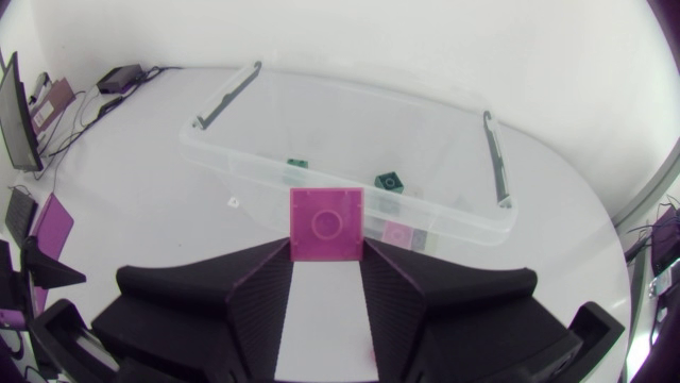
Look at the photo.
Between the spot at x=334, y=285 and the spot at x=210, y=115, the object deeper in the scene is the spot at x=334, y=285.
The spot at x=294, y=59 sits 10.6 in from the camera.
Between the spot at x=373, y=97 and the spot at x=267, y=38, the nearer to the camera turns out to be the spot at x=373, y=97.
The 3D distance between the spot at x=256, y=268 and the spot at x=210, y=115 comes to 7.8 in.
